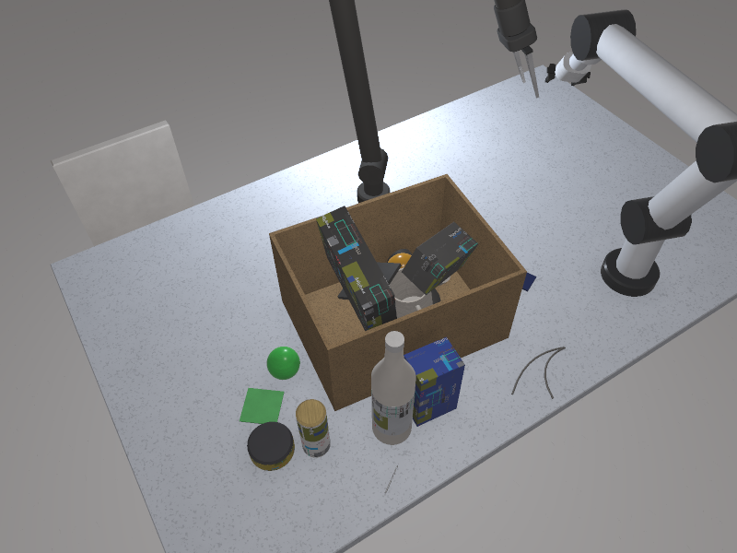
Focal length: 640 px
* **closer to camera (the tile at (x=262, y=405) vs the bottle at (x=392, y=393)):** the bottle
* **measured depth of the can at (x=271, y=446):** 3.8 ft
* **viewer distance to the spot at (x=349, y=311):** 4.6 ft
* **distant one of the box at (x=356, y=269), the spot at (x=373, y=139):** the spot at (x=373, y=139)
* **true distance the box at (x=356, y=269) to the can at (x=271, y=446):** 1.2 ft
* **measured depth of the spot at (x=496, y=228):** 5.1 ft
